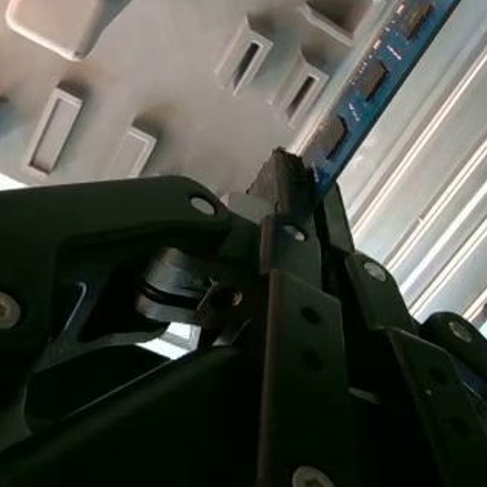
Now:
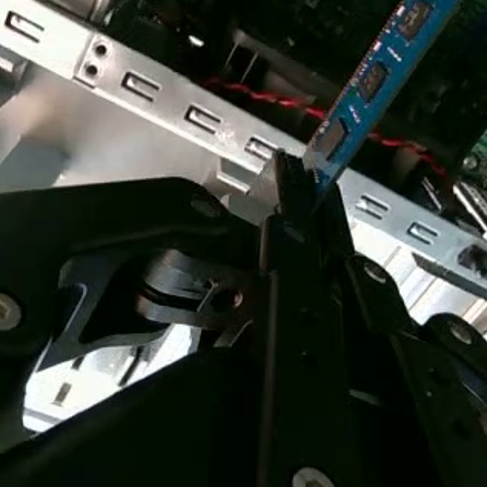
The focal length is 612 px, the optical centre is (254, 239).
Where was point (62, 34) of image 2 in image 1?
out of view
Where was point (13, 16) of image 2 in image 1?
out of view
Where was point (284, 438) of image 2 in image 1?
on the gripper
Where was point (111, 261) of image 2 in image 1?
on the gripper
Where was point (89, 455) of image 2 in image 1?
on the gripper
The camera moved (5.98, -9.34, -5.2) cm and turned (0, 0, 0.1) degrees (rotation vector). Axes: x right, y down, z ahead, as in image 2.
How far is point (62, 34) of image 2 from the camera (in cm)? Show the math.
Match in image 1: out of view, so can't triangulate
Depth by eye ≈ 18.3 cm
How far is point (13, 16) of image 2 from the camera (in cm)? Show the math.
Match in image 1: out of view, so can't triangulate
Depth by eye ≈ 18.0 cm
